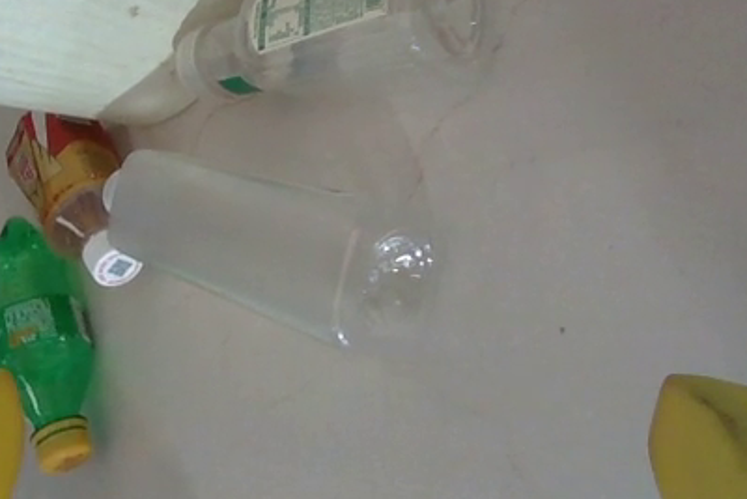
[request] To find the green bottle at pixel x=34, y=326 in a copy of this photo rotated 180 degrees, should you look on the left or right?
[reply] right
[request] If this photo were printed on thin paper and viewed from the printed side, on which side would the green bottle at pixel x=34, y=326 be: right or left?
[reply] left
